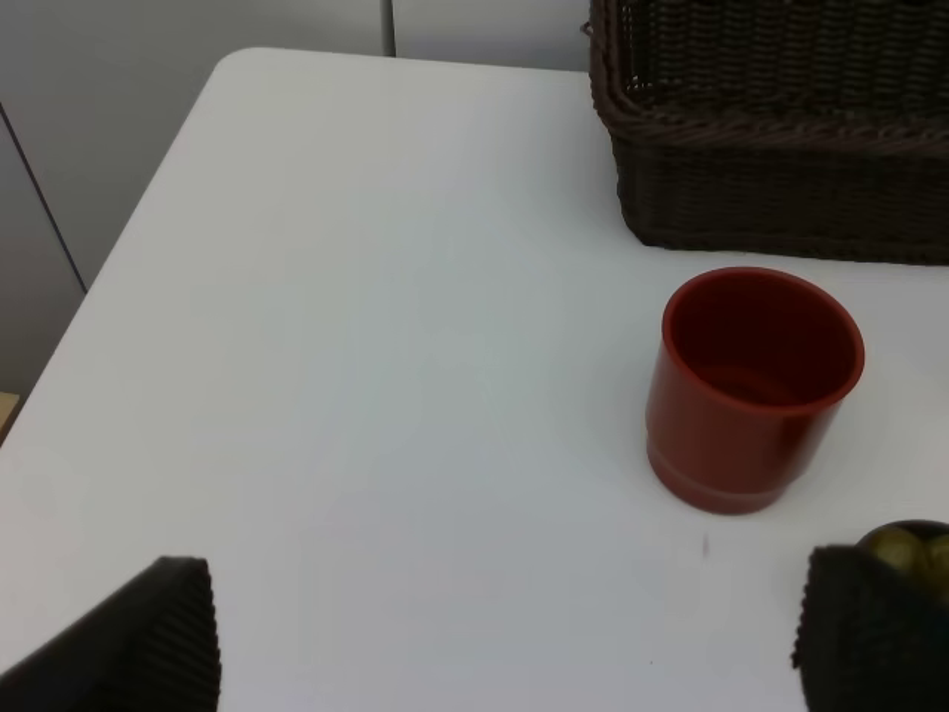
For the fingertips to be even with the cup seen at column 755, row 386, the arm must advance 29.2 centimeters.
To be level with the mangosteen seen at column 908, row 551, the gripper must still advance 18.5 centimeters.
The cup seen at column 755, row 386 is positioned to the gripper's right.
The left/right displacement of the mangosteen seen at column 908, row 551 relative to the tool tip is 15.9 centimeters right.
